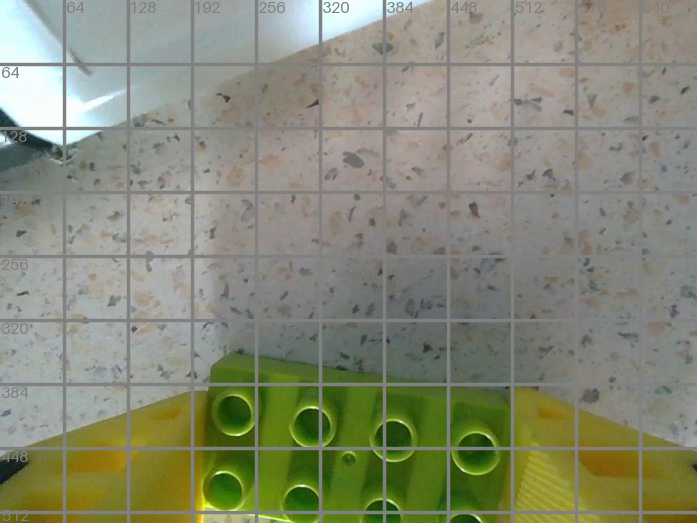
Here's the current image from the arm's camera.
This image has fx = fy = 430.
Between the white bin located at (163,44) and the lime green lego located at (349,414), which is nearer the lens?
white bin
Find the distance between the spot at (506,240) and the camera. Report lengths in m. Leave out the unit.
0.094
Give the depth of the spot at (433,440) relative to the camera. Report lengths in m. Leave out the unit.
0.084
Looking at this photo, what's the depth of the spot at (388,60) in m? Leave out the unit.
0.096
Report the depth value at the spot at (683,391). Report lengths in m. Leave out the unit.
0.091
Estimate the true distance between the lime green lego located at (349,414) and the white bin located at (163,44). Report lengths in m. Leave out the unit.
0.073
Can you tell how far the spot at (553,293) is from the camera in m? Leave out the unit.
0.093
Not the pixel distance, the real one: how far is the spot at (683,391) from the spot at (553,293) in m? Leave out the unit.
0.035
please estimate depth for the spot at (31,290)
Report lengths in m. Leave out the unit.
0.105
